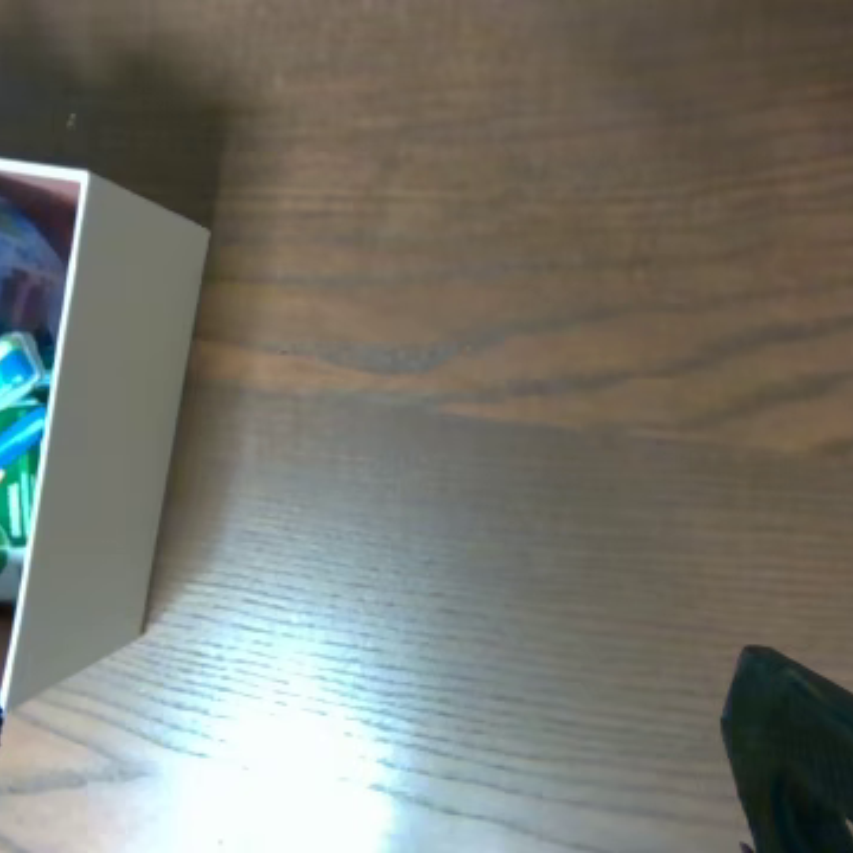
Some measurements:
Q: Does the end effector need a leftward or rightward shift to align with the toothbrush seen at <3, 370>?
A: Left
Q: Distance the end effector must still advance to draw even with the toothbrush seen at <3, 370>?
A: 217 millimetres
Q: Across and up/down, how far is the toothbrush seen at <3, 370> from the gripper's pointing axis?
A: 139 millimetres left, then 38 millimetres down
